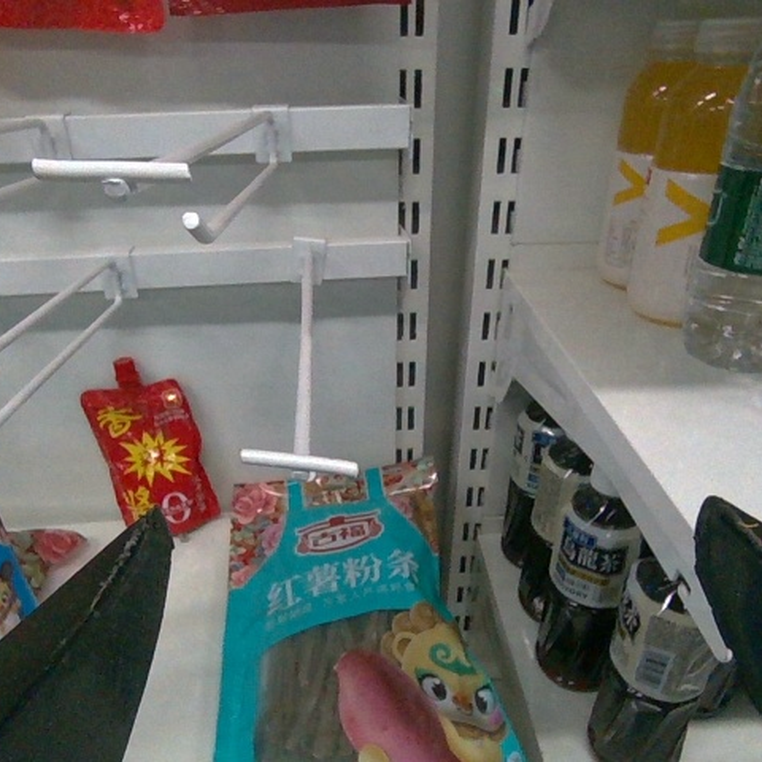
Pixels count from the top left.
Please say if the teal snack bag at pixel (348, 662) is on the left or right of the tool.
Going by the photo, left.
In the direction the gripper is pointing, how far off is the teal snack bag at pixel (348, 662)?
198 mm ahead.
